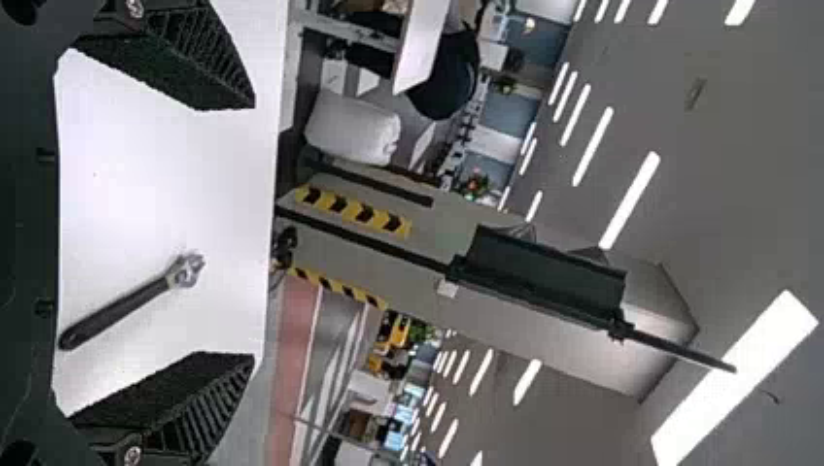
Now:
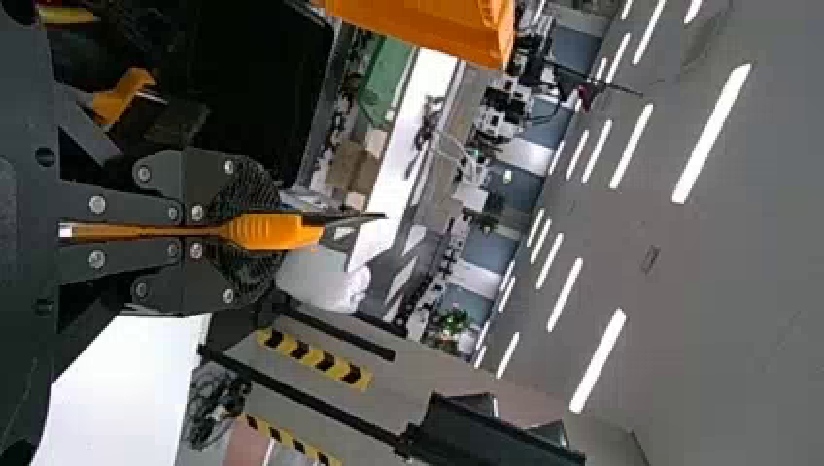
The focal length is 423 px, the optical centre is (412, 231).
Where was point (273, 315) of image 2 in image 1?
[309, 171]
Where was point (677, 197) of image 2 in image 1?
[732, 19]
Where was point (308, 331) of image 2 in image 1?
[345, 184]
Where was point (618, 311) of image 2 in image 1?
[651, 156]
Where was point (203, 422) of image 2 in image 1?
hidden
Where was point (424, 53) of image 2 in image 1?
out of view
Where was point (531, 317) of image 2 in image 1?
[555, 174]
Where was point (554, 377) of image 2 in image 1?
[580, 227]
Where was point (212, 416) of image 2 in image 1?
hidden
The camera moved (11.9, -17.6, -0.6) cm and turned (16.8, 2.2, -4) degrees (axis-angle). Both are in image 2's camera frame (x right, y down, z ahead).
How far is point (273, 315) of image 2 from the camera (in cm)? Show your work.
Same point in image 1: (309, 171)
Lens distortion: small
With the camera's turn undone = (309, 171) rotated by (-16.8, -2.2, 4) degrees = (292, 288)
Disparity in y = 288 - 315 = -27 px
Pixels from centre = 288 - 231 = 57 px
Depth = (focal length * move down - pixels from centre * move ahead) / disparity = (423 * (-17.6) - 57 * (-0.6)) / (-27) = (-7444.8 - (-34.2)) / (-27) = -7410.6 / (-27) = 274.5 cm
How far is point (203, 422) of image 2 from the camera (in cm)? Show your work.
Same point in image 1: hidden, so can't triangulate
Depth by eye ~ 241.4 cm
